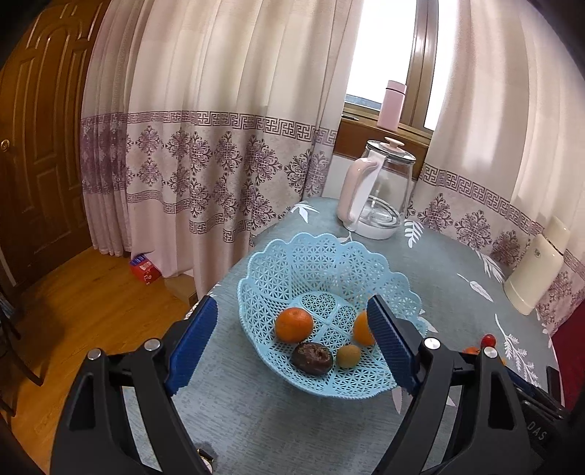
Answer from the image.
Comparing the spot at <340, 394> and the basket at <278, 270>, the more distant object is the basket at <278, 270>.
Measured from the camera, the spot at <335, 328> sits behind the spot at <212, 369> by 7cm.
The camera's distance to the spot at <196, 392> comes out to 16cm.
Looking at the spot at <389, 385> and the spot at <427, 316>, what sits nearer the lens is the spot at <389, 385>.
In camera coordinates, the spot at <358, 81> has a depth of 64cm.
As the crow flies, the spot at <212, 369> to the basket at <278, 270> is 14cm.
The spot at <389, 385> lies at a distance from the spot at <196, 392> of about 17cm.
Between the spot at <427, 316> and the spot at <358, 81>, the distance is 78cm.
